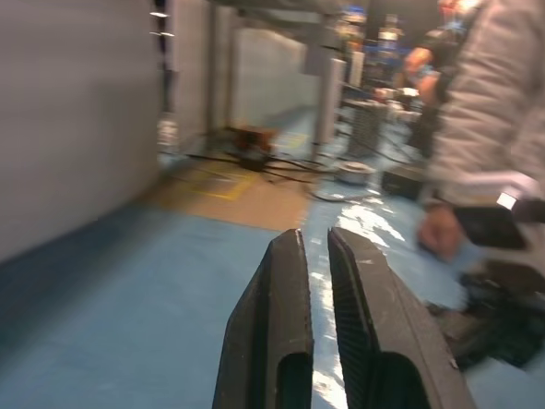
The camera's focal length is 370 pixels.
(1) Estimate how far from the lens the spot at pixel (340, 236) is. Use cm. Digits only.
Solution: 9.3
(2) Depth reading at the person @ (505, 95), in cm? Digits only.
Solution: 50.9
(3) Checking: how far is the spot at pixel (363, 210) from my camera right now, in cm? Digits only.
Solution: 71.1
(4) what depth is the spot at pixel (65, 336) at
Use cm. Digits only.
Solution: 35.9
(5) Estimate how far from the lens the spot at pixel (445, 234) is. Use cm. Digits only.
Solution: 55.0
(6) Of the spot at pixel (495, 94) and the spot at pixel (201, 162), which is a longer way from the camera?
Solution: spot at pixel (201, 162)
(7) I'm wondering how far the spot at pixel (201, 162) is from the person @ (505, 95). Use cm. Digits only.
Solution: 65.9
